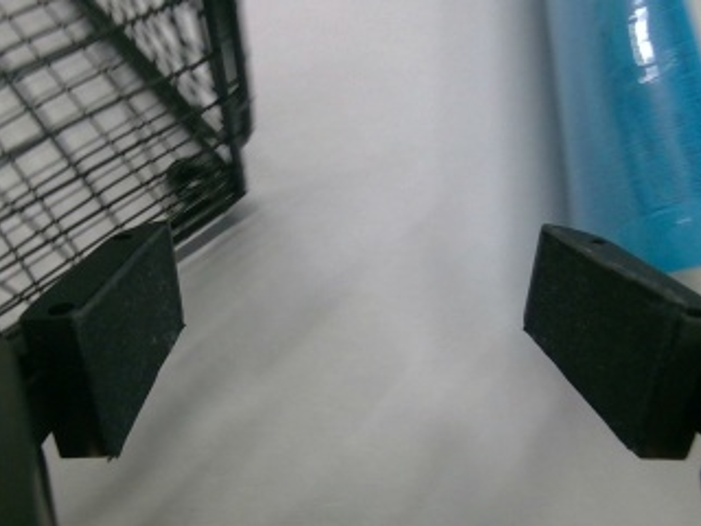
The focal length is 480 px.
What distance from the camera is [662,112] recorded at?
10.8 centimetres

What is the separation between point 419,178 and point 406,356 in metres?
0.056

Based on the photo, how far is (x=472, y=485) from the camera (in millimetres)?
120

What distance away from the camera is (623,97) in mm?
115

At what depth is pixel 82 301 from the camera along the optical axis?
6.7 centimetres

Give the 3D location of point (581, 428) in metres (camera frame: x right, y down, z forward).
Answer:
(0.060, 0.043, 0.128)

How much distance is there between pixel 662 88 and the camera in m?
0.109

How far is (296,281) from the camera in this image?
0.134 metres

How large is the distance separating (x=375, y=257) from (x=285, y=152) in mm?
44

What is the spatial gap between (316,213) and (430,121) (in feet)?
0.167

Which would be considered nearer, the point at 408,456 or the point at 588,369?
the point at 588,369

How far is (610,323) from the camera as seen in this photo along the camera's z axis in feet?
0.266

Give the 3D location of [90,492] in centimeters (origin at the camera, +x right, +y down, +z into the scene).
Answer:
(-6.3, 5.6, 11.1)

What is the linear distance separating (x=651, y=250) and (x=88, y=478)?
0.452 feet

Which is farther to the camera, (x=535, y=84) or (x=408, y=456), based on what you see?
(x=535, y=84)

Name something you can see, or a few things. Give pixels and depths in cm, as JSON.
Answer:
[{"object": "roll", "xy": [647, 121], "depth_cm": 10.9}]

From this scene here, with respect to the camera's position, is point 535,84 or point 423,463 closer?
point 423,463

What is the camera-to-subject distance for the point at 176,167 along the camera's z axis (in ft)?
0.463
